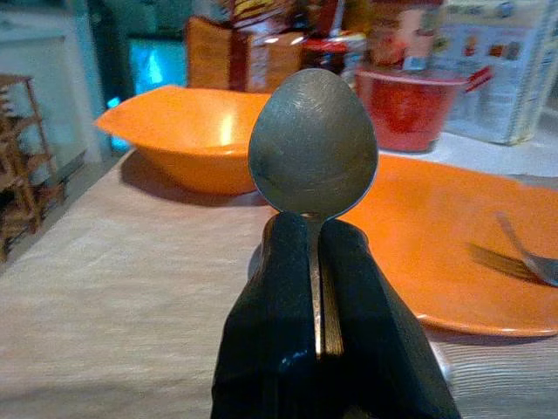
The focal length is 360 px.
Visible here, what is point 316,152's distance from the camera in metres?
0.129

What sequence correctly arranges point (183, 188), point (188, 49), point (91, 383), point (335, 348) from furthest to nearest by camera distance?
point (188, 49) → point (183, 188) → point (91, 383) → point (335, 348)

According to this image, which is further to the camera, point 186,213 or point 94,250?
point 186,213

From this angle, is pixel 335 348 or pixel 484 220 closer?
pixel 335 348

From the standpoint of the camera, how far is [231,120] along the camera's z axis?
358 millimetres

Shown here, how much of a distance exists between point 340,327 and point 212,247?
16.9cm

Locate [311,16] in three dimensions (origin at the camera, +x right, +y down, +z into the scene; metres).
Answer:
(0.039, -0.257, 0.475)

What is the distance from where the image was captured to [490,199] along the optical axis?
0.943 ft

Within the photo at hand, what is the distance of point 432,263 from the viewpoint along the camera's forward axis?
8.42 inches

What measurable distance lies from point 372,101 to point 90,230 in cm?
31.8

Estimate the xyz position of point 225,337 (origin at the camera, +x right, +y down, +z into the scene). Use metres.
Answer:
(-0.011, 0.024, 0.067)

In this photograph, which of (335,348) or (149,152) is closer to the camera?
(335,348)

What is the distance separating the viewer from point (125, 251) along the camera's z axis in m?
0.214

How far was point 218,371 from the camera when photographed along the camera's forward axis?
0.205ft

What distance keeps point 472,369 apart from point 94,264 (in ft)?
0.657

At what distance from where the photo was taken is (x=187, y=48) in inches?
19.84

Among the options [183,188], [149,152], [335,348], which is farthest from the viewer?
[183,188]

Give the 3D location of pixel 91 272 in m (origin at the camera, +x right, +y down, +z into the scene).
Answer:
(-0.105, 0.035, 0.195)

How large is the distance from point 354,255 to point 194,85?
0.500 metres

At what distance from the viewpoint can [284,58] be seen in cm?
49.0

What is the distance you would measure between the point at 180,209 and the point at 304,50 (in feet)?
1.018

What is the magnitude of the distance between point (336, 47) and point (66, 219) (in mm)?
377

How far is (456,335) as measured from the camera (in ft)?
0.550
